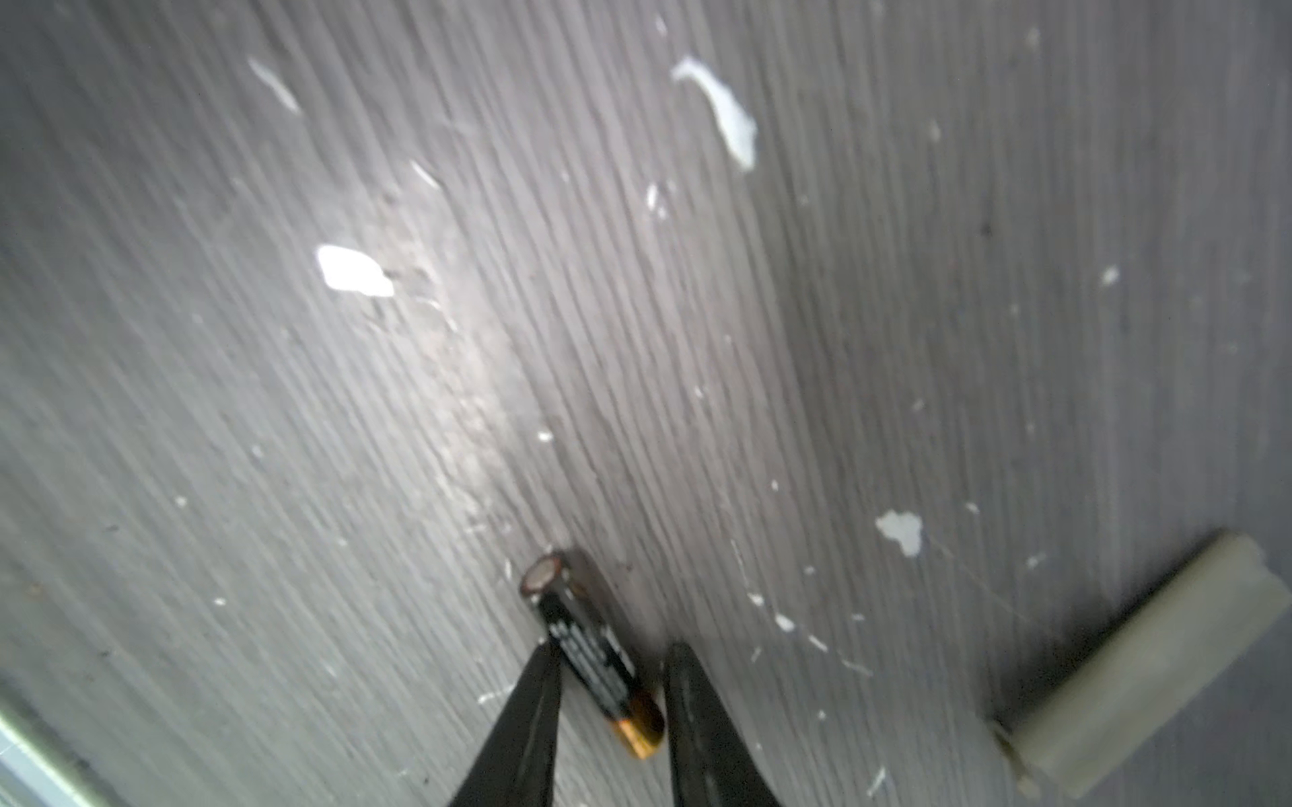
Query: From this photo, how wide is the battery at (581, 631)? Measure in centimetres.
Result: around 1.0 centimetres
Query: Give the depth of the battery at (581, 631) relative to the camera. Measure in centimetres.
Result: around 8.6 centimetres
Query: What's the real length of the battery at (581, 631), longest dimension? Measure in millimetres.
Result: around 45 millimetres
